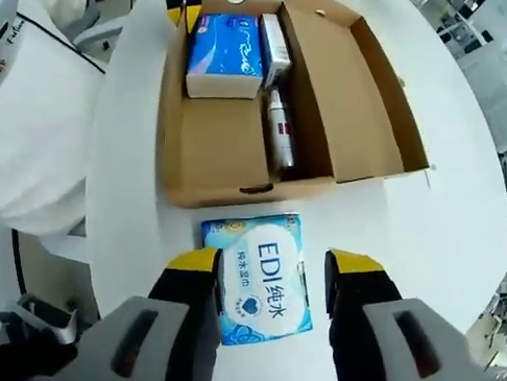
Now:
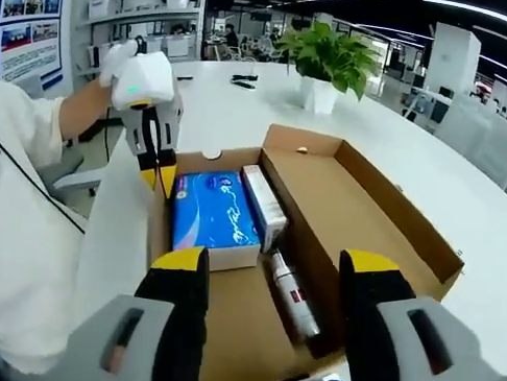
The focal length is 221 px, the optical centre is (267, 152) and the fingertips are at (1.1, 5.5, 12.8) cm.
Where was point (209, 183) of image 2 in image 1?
[228, 22]
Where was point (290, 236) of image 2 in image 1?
[290, 79]
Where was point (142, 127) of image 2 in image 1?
out of view
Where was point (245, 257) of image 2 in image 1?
[247, 88]
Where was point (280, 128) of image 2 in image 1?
out of view
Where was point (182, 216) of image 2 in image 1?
[199, 47]
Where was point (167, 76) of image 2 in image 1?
out of view
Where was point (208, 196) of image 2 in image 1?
[225, 33]
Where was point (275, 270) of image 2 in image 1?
[270, 103]
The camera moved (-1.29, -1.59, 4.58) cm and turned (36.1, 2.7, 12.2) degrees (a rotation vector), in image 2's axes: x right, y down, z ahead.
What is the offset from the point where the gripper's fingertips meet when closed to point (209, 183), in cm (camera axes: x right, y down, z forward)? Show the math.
In image 1: (228, 22)
Lens distortion: too large to triangulate
Depth ≈ 29.7 cm
Right of the camera ≈ -8.1 cm
Down from the camera ≈ 4.3 cm
Offset = (right, down, depth) - fingertips = (-8.1, 4.3, 29.7) - (1.1, 5.5, 12.8) = (-9.2, -1.2, 16.9) cm
Between the fingers? no
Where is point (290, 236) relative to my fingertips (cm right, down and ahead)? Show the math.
In image 1: (290, 79)
Lens distortion: too large to triangulate
Depth ≈ 24.5 cm
Right of the camera ≈ 2.7 cm
Down from the camera ≈ 9.9 cm
Offset = (right, down, depth) - fingertips = (2.7, 9.9, 24.5) - (1.1, 5.5, 12.8) = (1.6, 4.4, 11.7) cm
Between the fingers? no
